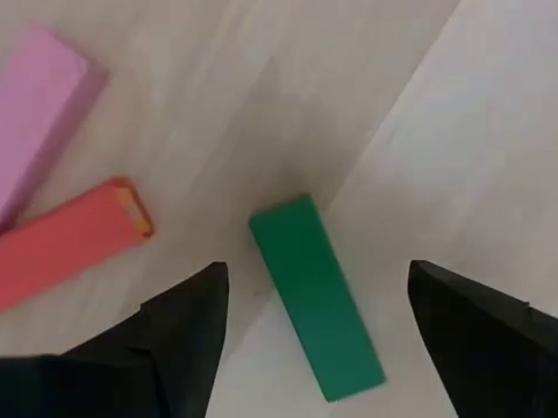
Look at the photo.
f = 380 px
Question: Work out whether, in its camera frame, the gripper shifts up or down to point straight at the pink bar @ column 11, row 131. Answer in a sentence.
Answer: Shift up.

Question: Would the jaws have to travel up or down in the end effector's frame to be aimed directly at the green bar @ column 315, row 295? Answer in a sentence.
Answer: Shift down.

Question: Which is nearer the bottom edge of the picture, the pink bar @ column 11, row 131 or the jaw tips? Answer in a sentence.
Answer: The jaw tips are closer to the bottom edge than the pink bar @ column 11, row 131.

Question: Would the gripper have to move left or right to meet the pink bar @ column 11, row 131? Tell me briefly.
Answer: Should be left.

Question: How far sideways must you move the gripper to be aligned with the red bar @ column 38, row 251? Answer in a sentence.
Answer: It's 96 millimetres left.

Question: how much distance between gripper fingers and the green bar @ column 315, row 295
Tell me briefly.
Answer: Estimated at 36 millimetres.

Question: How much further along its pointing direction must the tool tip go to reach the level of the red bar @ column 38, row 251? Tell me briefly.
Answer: 22 millimetres along the approach axis.

